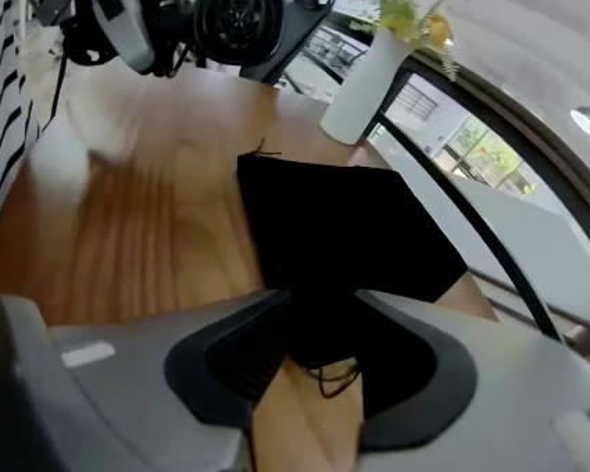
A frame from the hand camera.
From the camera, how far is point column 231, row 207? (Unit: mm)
221
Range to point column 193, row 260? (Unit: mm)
178
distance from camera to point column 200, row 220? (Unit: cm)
19.9
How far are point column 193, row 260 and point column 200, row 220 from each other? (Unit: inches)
1.7
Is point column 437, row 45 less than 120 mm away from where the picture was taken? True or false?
False
